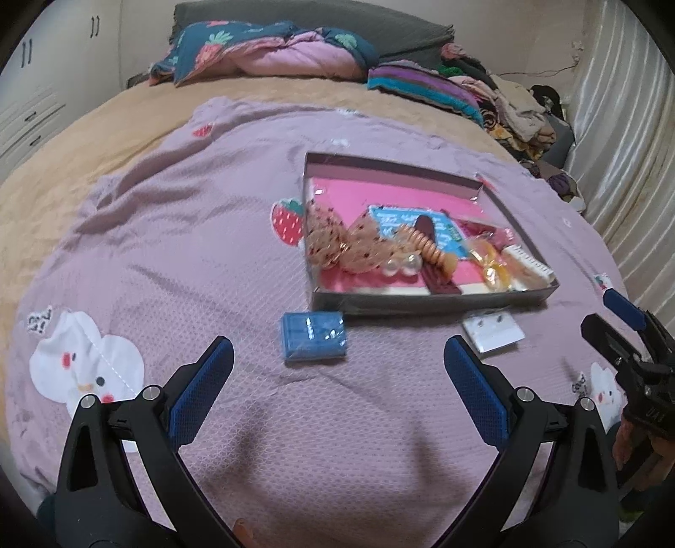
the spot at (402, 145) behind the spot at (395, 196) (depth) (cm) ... 13
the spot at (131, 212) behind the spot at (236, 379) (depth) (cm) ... 7
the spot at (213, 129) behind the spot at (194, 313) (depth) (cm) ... 19
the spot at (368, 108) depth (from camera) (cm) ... 69
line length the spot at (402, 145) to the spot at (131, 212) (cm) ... 49
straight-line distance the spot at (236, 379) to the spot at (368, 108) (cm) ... 80
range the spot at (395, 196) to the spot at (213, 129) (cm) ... 33
